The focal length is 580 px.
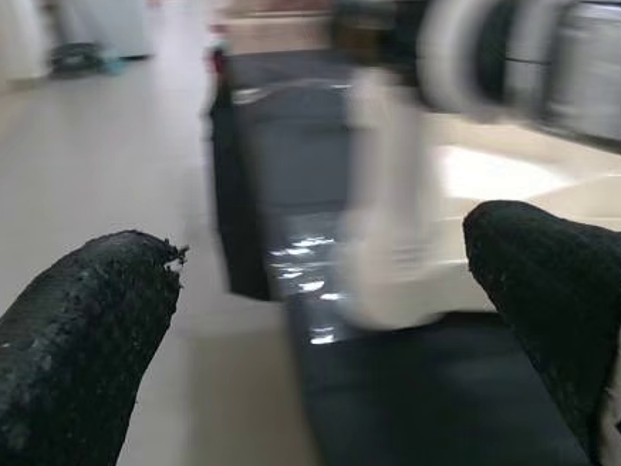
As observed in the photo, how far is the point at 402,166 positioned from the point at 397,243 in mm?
45

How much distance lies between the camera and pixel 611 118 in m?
0.19

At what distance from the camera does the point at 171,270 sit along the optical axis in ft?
0.32

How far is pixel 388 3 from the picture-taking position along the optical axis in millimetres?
250

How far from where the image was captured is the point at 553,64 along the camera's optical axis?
203 millimetres

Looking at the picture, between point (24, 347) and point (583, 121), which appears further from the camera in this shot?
point (583, 121)

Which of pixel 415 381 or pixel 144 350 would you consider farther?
pixel 415 381

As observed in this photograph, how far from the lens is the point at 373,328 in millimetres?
335

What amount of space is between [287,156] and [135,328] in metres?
0.48

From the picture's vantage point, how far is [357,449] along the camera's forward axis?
0.26m

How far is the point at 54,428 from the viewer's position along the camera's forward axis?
0.07 m

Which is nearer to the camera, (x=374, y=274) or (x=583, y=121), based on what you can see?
(x=583, y=121)

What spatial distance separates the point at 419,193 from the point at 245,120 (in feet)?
1.32

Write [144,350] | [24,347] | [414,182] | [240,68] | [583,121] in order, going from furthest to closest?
1. [240,68]
2. [414,182]
3. [583,121]
4. [144,350]
5. [24,347]

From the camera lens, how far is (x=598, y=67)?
191 millimetres

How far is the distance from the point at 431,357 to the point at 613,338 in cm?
25.0

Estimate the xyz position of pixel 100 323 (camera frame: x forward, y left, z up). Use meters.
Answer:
(0.075, 0.027, -0.012)

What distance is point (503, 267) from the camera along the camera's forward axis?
9.1 cm

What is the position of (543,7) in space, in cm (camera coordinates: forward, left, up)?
(20.3, -8.3, 8.1)

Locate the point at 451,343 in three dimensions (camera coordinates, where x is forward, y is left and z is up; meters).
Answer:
(0.322, -0.077, -0.060)

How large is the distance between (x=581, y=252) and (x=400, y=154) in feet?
0.70

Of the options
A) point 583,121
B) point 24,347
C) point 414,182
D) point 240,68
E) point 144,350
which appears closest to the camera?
point 24,347

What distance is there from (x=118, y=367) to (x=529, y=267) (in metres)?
0.06
